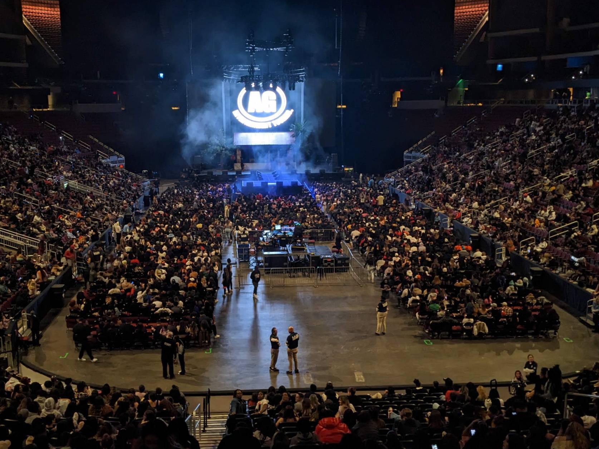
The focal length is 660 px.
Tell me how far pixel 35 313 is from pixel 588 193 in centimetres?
1783

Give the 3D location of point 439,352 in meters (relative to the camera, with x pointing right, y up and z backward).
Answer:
(3.15, -2.88, -15.06)

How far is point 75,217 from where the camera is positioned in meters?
24.9

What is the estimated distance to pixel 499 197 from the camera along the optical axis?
26.6 m

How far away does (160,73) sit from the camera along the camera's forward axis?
45236mm

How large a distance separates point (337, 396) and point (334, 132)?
36389 millimetres

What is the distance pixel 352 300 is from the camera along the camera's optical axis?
1918cm

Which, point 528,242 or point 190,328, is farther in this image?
point 528,242

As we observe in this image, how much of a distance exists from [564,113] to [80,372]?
26.3 m

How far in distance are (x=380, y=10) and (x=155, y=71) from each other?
16.3m

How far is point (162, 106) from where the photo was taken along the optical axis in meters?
45.8

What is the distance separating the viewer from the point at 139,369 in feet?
45.6

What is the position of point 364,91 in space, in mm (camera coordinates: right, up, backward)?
(4525, 9377, -46449)

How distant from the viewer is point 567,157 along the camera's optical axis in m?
26.5

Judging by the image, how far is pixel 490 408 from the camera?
8606mm

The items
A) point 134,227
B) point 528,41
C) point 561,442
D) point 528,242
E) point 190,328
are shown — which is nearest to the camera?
point 561,442

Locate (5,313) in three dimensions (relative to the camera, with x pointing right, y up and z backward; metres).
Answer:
(-6.88, -2.09, -14.99)

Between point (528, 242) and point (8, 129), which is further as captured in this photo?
point (8, 129)

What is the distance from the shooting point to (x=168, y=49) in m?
45.3

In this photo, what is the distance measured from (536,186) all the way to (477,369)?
44.6ft

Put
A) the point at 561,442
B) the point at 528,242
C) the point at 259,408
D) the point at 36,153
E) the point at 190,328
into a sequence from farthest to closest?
1. the point at 36,153
2. the point at 528,242
3. the point at 190,328
4. the point at 259,408
5. the point at 561,442

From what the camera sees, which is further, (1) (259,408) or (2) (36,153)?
(2) (36,153)

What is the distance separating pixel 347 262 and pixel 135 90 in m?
28.8
